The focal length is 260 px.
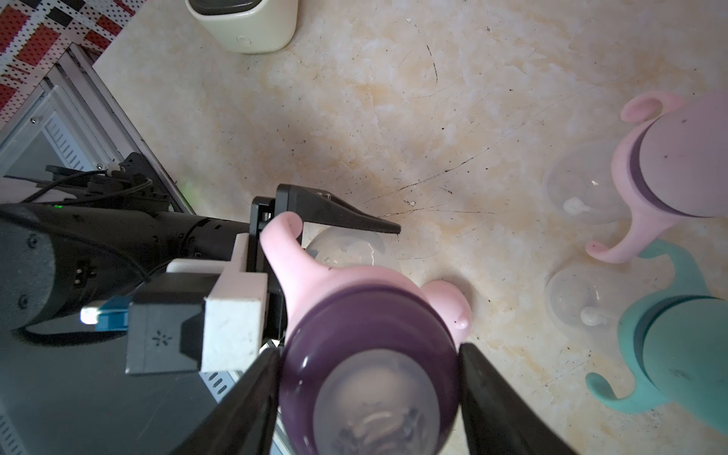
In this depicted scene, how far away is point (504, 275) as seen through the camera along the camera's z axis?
308mm

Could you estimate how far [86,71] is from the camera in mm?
412

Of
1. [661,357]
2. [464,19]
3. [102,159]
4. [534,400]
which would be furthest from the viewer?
[102,159]

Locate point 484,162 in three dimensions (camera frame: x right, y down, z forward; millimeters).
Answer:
(146, -70, 315)

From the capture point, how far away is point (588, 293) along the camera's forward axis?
0.956 feet

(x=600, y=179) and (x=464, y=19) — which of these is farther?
(x=464, y=19)

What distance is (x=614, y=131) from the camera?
29.4 centimetres

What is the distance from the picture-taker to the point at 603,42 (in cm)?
29.6

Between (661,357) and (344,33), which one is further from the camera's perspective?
(344,33)

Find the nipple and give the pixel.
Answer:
[374,406]

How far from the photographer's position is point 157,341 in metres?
0.096

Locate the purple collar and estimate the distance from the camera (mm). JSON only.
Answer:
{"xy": [369, 326], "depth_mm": 77}

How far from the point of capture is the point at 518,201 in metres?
0.307

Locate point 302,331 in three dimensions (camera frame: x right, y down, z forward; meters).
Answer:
(-0.020, 0.032, 0.082)

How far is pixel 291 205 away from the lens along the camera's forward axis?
16.9 centimetres

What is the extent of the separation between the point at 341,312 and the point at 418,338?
0.97 inches

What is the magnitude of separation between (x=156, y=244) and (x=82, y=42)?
520 mm

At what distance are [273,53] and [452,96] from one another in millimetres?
256

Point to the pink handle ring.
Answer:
[283,252]

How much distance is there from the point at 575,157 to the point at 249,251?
35.8 cm

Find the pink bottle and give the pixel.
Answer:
(685, 158)
